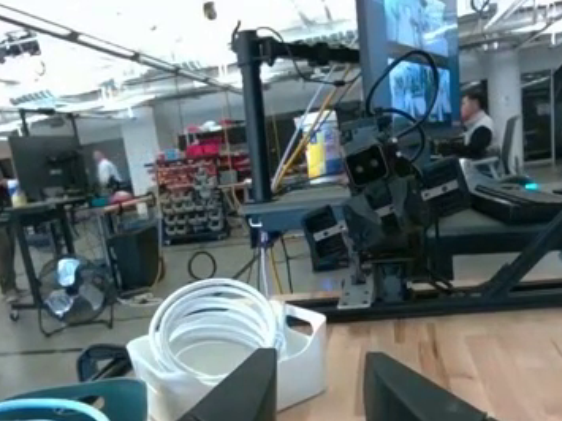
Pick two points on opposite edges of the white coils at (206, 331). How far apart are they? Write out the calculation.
Actual size ~ 13.7 cm
Opposite edges: (153, 356), (270, 302)
Size in pixels = sqrt((270 - 153)**2 + (356 - 302)**2) = 129 px
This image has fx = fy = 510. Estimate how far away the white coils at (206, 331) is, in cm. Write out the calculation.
Distance from the camera = focal length * actual size / size in pixels = 510 * 13.7 / 129 = 54.2 cm
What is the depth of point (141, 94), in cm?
521.9
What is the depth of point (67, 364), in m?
3.364
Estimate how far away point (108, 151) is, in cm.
531.8
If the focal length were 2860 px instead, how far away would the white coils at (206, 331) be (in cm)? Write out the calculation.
Distance from the camera = focal length * actual size / size in pixels = 2860 * 13.7 / 129 = 303.7 cm
